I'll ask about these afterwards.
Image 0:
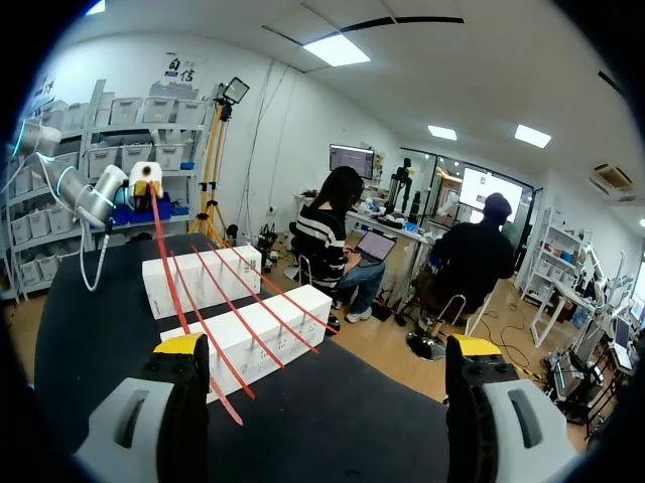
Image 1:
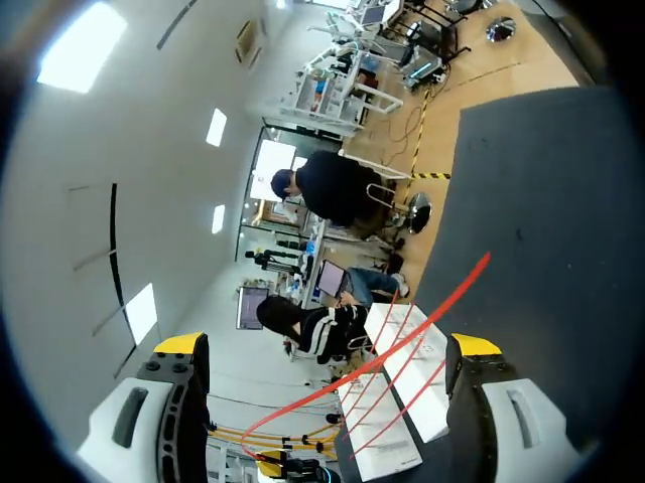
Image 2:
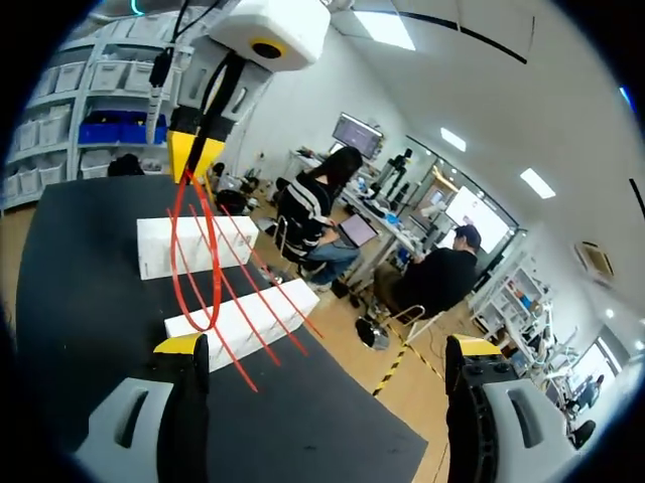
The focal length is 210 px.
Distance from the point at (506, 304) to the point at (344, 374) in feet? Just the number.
14.4
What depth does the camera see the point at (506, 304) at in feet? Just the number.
9.7
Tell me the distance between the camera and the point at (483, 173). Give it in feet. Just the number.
12.4
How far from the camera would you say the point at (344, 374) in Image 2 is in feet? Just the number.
1.3
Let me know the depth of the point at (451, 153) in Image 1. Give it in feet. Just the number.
4.4
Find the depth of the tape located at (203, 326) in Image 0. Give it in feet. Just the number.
0.8
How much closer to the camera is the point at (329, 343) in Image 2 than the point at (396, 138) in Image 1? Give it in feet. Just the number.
2.9
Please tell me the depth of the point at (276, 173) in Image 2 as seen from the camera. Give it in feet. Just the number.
10.5
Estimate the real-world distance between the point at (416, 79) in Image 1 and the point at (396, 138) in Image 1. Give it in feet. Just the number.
2.7
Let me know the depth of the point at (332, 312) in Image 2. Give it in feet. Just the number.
5.6
